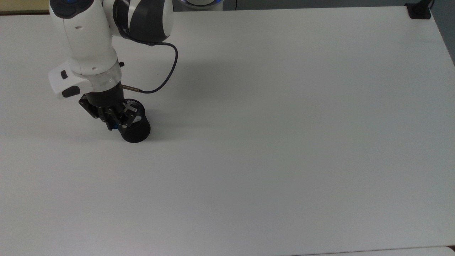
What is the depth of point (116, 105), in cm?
68.4
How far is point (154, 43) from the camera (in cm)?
60.3
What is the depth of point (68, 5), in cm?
48.0
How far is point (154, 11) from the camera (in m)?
0.552
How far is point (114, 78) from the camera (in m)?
0.610
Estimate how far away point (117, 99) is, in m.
0.660
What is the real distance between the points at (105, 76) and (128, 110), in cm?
12.6
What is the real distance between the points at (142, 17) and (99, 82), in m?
0.146
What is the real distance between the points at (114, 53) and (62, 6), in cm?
12.4
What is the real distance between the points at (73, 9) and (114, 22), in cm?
9.2
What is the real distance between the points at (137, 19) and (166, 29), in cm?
5.4
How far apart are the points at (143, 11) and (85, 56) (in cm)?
12.4
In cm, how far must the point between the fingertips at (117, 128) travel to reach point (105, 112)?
6.6
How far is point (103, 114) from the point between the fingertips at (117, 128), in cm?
7.5
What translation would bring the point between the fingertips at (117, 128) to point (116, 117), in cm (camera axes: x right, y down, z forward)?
2.4, -2.4, -7.3
